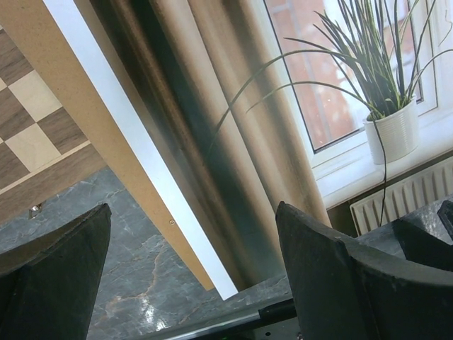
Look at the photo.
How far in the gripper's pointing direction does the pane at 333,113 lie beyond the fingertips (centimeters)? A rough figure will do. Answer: ~11 cm
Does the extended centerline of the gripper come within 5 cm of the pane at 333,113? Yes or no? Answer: no
